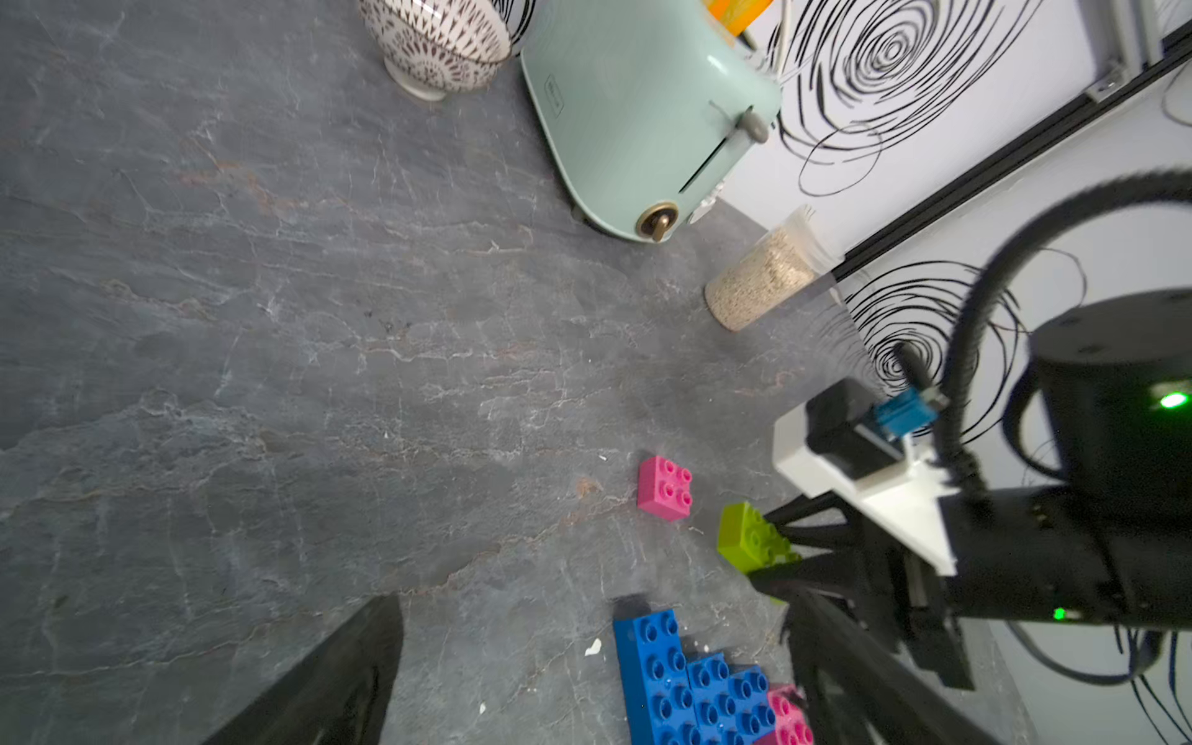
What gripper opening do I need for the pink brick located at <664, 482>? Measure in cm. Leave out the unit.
3.7
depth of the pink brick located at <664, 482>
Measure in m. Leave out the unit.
0.281
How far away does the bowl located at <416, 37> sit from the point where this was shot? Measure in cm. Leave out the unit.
27.3
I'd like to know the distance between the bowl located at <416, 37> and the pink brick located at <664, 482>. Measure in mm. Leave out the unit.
321
